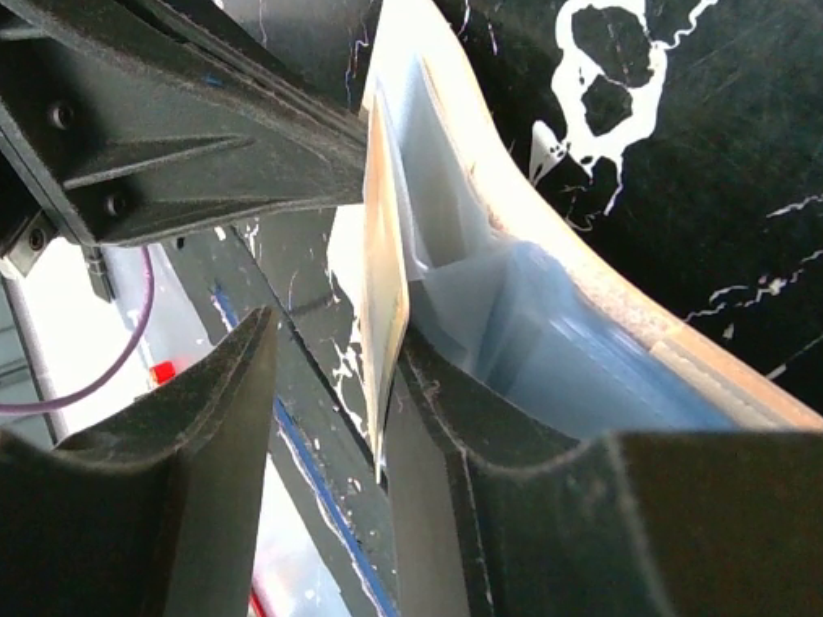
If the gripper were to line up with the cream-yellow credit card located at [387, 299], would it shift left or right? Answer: It's right for the cream-yellow credit card located at [387, 299].
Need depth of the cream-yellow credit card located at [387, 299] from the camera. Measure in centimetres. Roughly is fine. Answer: Approximately 14 cm.
